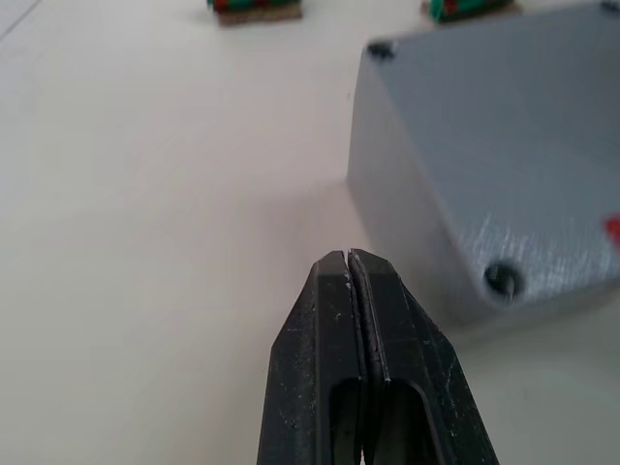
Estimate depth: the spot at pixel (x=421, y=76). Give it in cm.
about 9.0 cm
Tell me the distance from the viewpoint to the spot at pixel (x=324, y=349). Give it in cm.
about 6.1 cm
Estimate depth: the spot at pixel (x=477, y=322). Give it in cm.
about 7.6 cm
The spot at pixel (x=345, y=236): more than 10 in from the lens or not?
no
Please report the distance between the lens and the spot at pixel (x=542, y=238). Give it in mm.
about 73 mm
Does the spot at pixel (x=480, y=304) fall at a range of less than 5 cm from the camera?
no
